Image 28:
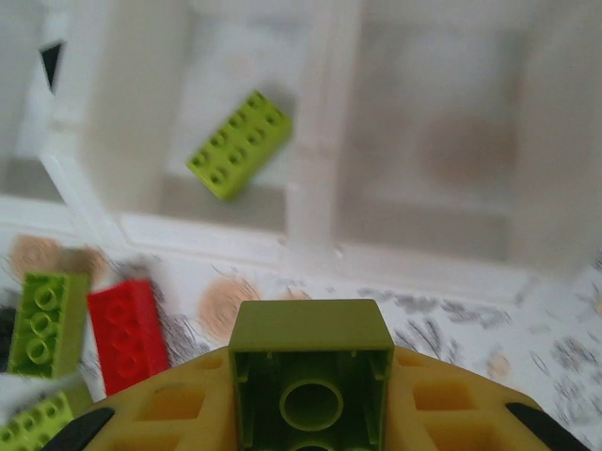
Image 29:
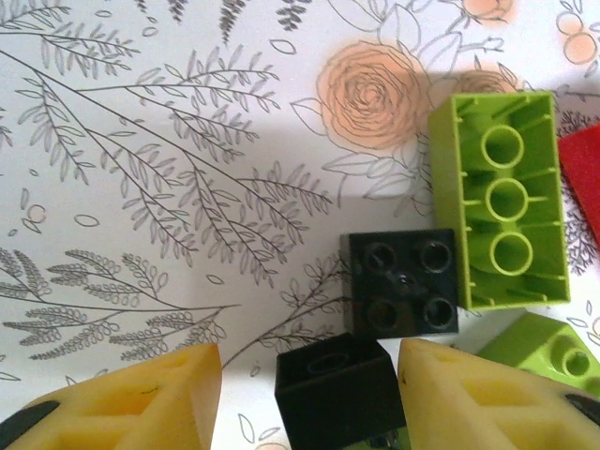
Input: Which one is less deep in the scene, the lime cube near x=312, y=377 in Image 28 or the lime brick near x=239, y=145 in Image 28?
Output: The lime cube
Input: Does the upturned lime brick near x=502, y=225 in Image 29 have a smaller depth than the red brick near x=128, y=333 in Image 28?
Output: Yes
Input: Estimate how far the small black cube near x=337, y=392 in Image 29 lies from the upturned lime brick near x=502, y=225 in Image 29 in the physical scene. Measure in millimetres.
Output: 70 millimetres
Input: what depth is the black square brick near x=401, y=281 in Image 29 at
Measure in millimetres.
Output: 107 millimetres
